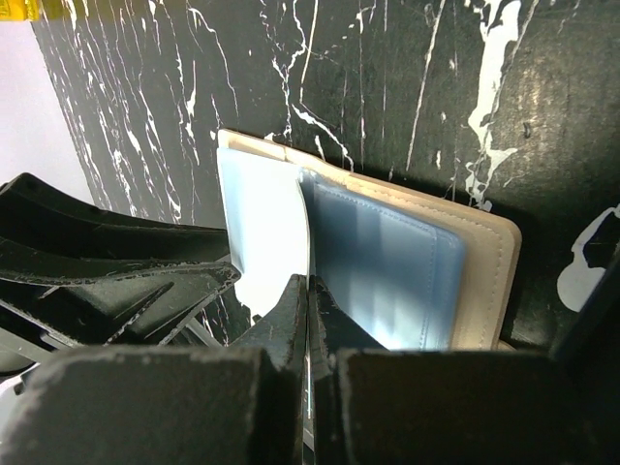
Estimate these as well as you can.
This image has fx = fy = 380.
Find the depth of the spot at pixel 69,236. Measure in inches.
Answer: 8.3 in
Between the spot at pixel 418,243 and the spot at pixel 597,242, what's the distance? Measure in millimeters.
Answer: 46 mm
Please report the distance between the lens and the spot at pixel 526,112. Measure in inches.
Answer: 3.5 in
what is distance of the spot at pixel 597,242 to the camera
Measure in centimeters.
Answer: 8.6 cm
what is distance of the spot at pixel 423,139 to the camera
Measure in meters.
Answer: 0.111 m
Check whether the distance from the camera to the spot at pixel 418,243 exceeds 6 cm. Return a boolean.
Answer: true
